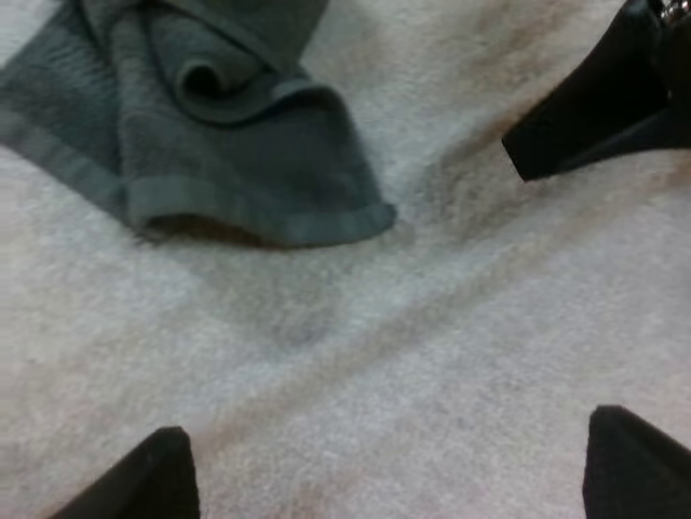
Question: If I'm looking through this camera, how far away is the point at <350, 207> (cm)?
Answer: 32.4 centimeters

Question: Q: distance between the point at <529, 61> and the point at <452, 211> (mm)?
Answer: 110 millimeters

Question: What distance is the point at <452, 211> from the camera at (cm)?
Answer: 33.5 centimeters

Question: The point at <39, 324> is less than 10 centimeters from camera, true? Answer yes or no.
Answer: No

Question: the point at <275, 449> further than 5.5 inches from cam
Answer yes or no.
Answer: Yes

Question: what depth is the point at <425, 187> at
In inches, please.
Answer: 13.3 inches

